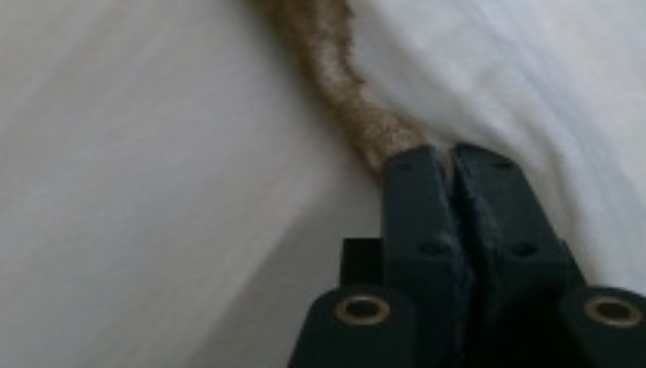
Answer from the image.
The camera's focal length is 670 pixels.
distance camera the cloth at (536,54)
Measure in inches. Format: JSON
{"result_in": 4.4}
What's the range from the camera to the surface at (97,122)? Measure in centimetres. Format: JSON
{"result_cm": 12.0}
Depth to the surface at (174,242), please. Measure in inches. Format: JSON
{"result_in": 4.5}
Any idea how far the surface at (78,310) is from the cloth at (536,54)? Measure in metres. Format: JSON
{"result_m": 0.086}
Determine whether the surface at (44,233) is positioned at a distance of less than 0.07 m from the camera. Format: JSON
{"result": false}
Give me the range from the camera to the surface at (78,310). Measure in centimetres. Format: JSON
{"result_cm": 11.0}
